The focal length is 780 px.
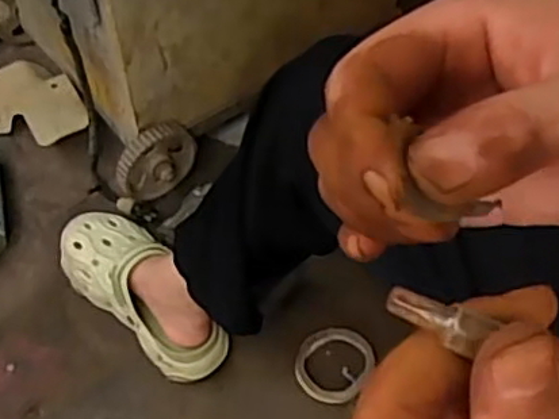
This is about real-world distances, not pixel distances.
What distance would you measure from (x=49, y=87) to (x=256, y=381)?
21.74 inches

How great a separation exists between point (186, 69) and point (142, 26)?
0.341 feet

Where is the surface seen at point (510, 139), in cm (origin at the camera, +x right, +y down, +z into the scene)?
(5.2, -1.6, 18.0)

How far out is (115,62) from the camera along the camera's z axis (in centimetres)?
96.1

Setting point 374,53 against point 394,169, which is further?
point 374,53

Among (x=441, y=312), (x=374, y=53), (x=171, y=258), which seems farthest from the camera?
(x=171, y=258)

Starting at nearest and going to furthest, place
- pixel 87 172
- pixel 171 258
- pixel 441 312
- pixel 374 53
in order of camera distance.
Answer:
pixel 441 312, pixel 374 53, pixel 171 258, pixel 87 172

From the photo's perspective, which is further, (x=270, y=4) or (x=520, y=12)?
(x=270, y=4)

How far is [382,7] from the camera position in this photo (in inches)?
46.30

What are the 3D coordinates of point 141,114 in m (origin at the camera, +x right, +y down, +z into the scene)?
(-0.179, -0.124, 1.012)

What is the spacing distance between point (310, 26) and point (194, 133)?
0.726 feet

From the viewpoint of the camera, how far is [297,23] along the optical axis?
108.0cm

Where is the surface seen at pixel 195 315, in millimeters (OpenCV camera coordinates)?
(-97, 123, 904)

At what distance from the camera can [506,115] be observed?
0.598ft

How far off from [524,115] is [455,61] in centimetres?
3.7

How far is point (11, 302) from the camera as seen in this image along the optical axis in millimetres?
1024

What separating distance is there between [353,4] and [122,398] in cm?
62.9

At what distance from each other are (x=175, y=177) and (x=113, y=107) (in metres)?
0.127

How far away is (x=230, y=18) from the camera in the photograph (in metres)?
0.996

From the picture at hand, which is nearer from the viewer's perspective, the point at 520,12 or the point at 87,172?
the point at 520,12

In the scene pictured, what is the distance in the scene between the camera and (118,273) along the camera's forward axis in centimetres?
93.9

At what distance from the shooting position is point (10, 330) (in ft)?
3.299

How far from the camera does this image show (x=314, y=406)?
0.921 m
